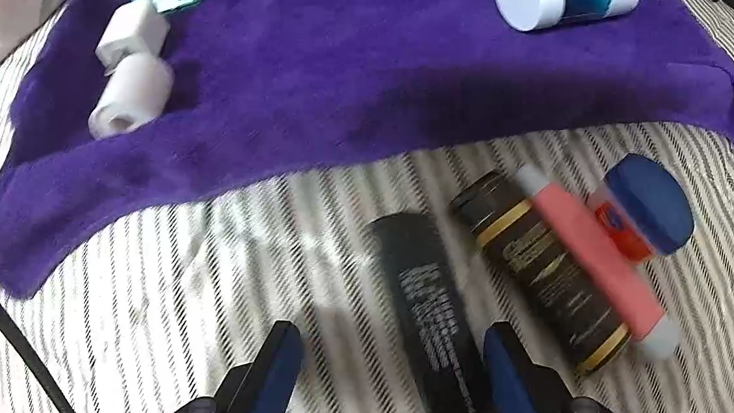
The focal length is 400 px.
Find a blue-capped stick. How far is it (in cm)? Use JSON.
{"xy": [645, 213], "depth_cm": 10.8}
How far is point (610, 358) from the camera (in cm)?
11.3
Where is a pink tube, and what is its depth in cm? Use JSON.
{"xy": [593, 258], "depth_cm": 12.3}
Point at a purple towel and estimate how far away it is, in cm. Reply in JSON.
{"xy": [333, 50], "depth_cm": 16.1}
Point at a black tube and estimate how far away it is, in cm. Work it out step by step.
Position in the image: (437, 336)
Opposite edges: (402, 344), (467, 322)
Apparent size = sqrt((467 - 402)**2 + (344 - 322)**2) = 69 px
True size ~ 2.1 cm
Distance from the camera = focal length * true size / apparent size = 400 * 2.1 / 69 = 12.2 cm
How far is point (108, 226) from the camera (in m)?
0.138
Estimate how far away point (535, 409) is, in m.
0.075
